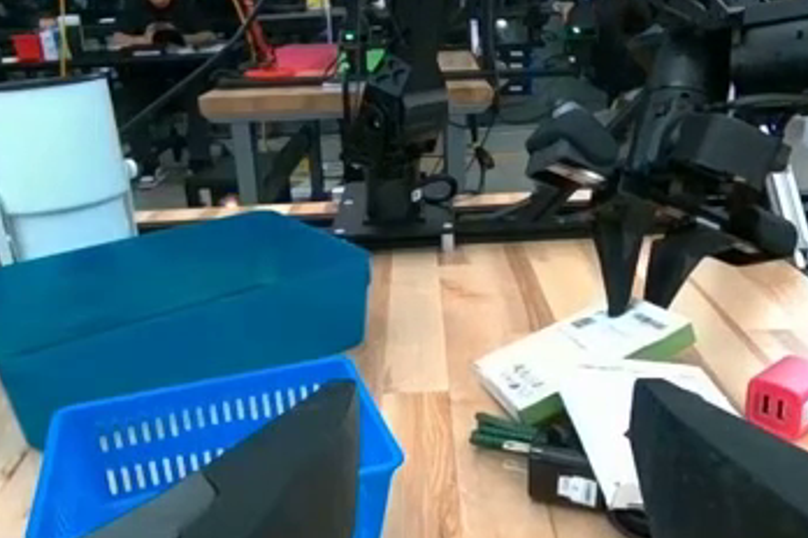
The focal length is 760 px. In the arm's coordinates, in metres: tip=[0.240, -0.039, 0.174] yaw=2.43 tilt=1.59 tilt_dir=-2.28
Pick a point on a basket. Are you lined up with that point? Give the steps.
Basket: at (138, 439)
Where the gripper would land, going straight down: below the picture
Error right in the picture ≈ -0.169 m
Error up in the picture ≈ 0.246 m
Picture right, in the arm's axes = (cos(yaw), sin(yaw)) = (cos(2.43), sin(2.43)) = (-0.757, 0.653)
Picture up, in the arm's axes = (-sin(yaw), cos(yaw)) = (-0.653, -0.757)
Move = error right × picture right + error up × picture up = -0.169 × (-0.757, 0.653) + 0.246 × (-0.653, -0.757) = (-0.033, -0.297) m
Target = tip + move = (0.240, -0.039) + (-0.033, -0.297) = (0.207, -0.336) m
Distance to move = √((-0.033)² + (-0.297)²) = 0.299 m
Lined up (within 0.02 m)? 0.299 ≥ 0.02, so no
